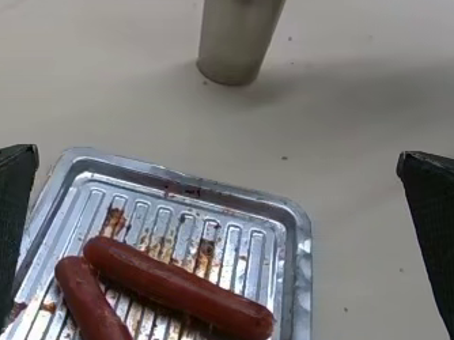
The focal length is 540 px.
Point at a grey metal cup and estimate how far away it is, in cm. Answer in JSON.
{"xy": [243, 6], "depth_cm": 35.2}
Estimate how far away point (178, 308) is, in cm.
23.0
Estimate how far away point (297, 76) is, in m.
0.404
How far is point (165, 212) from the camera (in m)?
0.273
